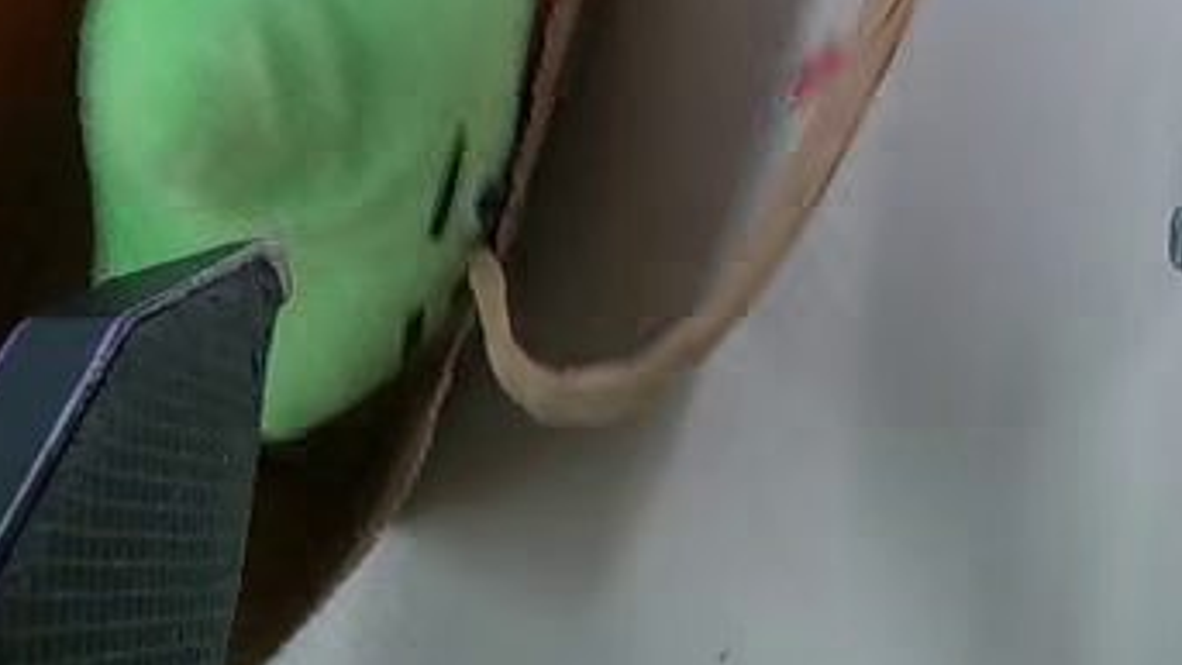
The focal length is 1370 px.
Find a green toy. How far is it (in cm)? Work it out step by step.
Position in the image: (311, 5)
Edge pixels: (83, 56), (515, 128)
Apparent span = √((515 − 83)² + (128 − 56)²) = 438 px
Actual span ≈ 6.2 cm
Distance from the camera = focal length × actual span / apparent span = 1370 × 6.2 / 438 = 19.4 cm
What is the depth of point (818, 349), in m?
0.186
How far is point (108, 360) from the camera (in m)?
0.075
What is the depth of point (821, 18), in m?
0.212
